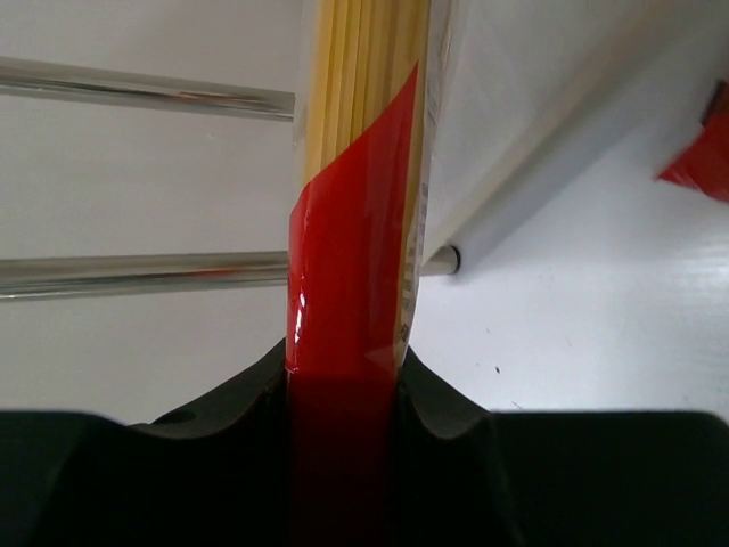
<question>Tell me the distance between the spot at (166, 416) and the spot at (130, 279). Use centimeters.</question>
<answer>22.4 centimeters</answer>
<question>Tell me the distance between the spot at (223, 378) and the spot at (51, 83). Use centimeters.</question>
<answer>29.4 centimeters</answer>
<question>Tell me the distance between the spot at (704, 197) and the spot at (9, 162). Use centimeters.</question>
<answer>51.0 centimeters</answer>
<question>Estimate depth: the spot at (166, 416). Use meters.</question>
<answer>0.069 meters</answer>
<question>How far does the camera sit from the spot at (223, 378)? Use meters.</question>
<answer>0.461 meters</answer>
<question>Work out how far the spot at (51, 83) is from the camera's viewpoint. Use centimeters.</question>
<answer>32.1 centimeters</answer>
